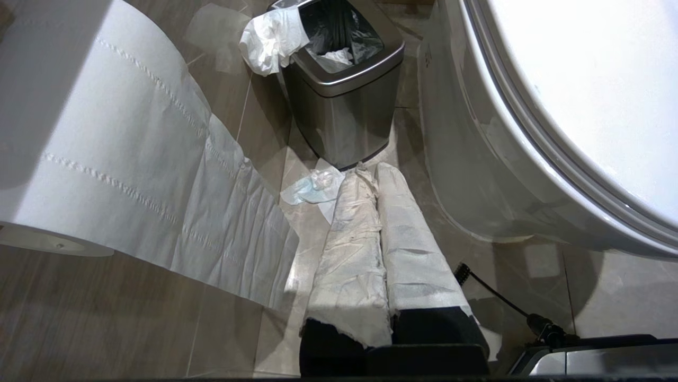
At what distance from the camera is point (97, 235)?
12.7cm

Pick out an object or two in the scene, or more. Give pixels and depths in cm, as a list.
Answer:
- toilet bowl (476, 175): 54.6 cm

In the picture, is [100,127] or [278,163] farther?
[278,163]

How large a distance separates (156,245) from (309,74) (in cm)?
45.4

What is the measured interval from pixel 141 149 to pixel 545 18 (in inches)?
15.58

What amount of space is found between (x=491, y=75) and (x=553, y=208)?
0.16 m

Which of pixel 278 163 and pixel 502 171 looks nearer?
pixel 502 171

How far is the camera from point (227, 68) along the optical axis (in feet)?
1.61

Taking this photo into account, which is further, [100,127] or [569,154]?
[569,154]

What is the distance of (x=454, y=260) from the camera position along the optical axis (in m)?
0.72

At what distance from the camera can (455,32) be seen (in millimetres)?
431

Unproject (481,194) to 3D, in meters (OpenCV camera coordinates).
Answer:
(0.237, 0.000, 0.574)

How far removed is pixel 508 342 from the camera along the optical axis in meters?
0.65

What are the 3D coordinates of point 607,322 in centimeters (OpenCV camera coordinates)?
(51.9, 24.8, 65.9)

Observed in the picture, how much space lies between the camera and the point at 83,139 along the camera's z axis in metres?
0.12

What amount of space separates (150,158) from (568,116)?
0.34m

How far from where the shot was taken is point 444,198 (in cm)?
74.5

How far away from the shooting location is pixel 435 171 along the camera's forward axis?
763mm
